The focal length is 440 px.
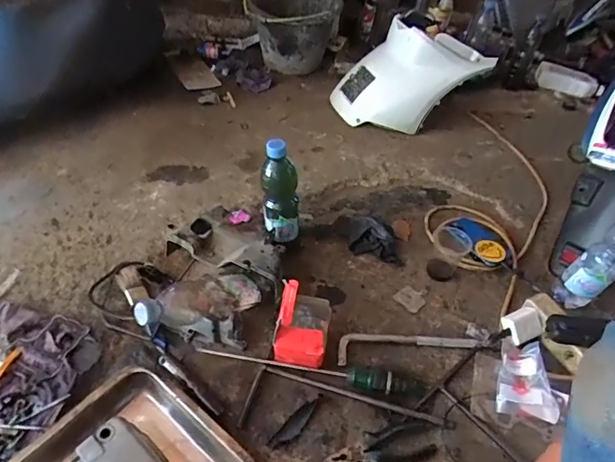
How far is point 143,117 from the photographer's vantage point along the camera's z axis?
3.882 ft

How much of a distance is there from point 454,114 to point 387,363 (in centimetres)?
81.8

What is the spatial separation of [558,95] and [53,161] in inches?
58.44

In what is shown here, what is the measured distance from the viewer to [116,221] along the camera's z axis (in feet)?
2.97

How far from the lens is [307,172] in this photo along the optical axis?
102.2cm

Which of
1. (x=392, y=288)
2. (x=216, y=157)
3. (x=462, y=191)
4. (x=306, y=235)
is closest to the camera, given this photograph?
(x=392, y=288)

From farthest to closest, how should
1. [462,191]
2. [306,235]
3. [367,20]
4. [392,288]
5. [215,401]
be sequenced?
[367,20], [462,191], [306,235], [392,288], [215,401]

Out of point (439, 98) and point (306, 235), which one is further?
point (439, 98)

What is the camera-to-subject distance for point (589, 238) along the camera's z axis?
87.4cm

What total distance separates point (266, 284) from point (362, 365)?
0.21 metres

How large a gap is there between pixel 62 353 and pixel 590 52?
1962mm

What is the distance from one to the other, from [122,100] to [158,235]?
49.1cm

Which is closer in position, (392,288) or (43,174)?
(392,288)

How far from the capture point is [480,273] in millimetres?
847

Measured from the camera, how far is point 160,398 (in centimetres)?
65.1

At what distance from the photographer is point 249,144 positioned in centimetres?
110.9

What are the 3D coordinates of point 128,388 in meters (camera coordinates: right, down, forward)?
(-0.270, 0.237, 0.669)

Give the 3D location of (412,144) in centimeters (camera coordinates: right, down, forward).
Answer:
(27.0, -22.1, 112.5)

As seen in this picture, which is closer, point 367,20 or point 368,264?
point 368,264

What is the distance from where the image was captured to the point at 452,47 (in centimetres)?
103.7

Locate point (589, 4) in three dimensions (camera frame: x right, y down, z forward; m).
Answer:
(1.043, -0.837, 1.602)

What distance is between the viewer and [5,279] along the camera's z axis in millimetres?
799

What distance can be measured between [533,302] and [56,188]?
3.274 ft
